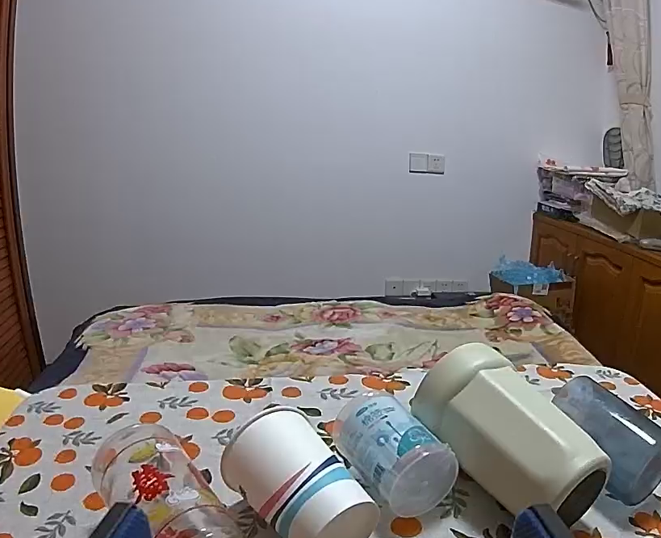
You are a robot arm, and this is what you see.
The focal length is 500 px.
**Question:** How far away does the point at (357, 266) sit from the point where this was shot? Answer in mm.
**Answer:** About 2352 millimeters

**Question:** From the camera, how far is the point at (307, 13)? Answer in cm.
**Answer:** About 202.9 centimeters

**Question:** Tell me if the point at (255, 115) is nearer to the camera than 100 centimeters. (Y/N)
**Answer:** N

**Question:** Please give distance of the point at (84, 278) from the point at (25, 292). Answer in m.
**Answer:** About 1.038 meters

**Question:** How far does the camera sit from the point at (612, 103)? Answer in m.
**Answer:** About 2.285 meters

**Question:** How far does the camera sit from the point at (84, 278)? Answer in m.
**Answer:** About 2.163 meters

